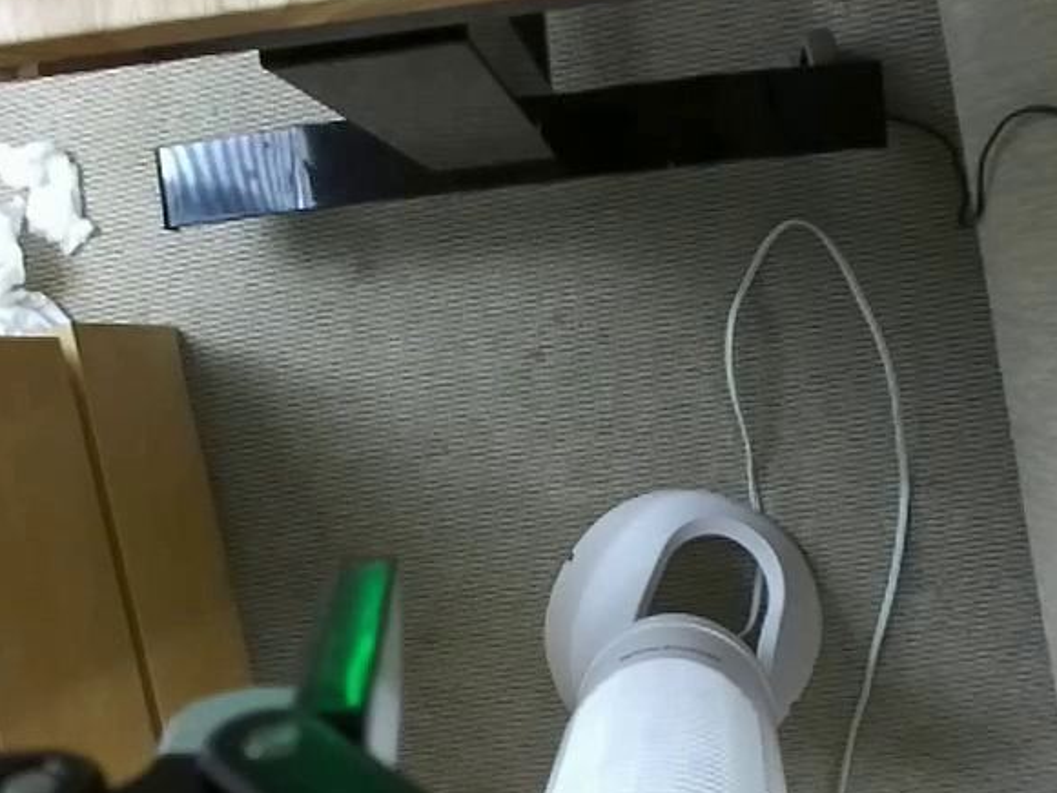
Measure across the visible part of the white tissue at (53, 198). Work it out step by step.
Physical span ≈ 11.5 cm
Endpoints: (23, 144), (81, 247)
Span in pixels = √((81 − 23)² + (247 − 144)²) = 118 px
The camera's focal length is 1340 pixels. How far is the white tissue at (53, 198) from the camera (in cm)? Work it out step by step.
Distance = focal length × physical span ÷ span in pixels = 1340 × 11.5 ÷ 118 = 130.6 cm
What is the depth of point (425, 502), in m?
1.285
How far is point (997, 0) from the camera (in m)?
0.828
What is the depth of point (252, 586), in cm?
131.7
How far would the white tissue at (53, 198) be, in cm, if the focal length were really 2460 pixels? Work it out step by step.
Distance = focal length × physical span ÷ span in pixels = 2460 × 11.5 ÷ 118 = 239.7 cm
